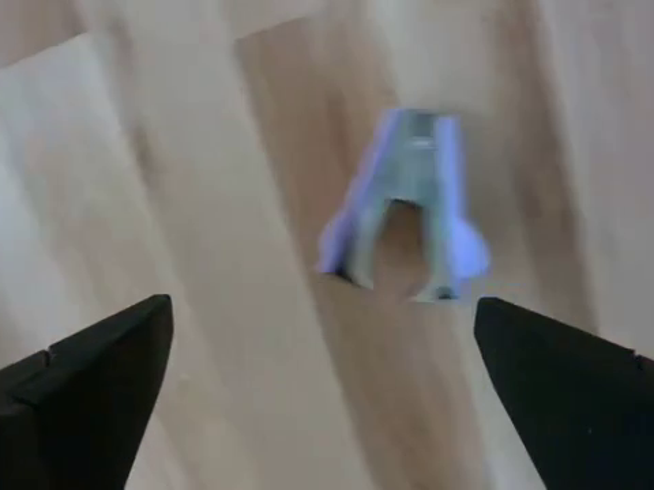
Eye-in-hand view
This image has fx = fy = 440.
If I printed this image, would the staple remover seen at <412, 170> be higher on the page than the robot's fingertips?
Yes
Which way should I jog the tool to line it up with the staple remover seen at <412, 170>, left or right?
Right
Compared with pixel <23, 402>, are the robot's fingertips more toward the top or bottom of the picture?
Top
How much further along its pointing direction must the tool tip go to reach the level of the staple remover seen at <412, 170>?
About 0.029 metres
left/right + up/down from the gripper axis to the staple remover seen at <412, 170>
0.025 metres right; 0.033 metres up
